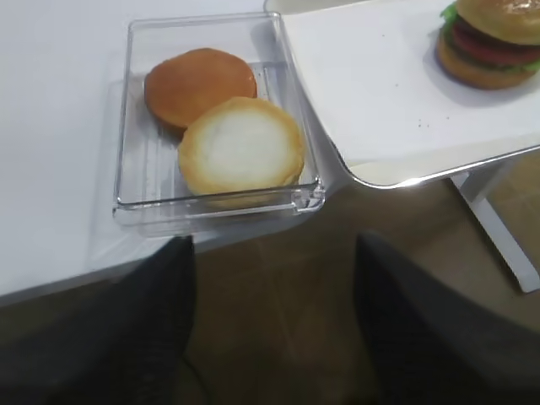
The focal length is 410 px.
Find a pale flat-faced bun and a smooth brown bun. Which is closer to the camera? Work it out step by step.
Pale flat-faced bun: at (241, 145), depth ≈ 30.3 cm
Smooth brown bun: at (200, 84), depth ≈ 35.4 cm
Depths: 30.3 < 35.4
Closer: pale flat-faced bun
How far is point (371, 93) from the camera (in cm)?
38.1
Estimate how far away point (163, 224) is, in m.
0.301
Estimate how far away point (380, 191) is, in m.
0.303
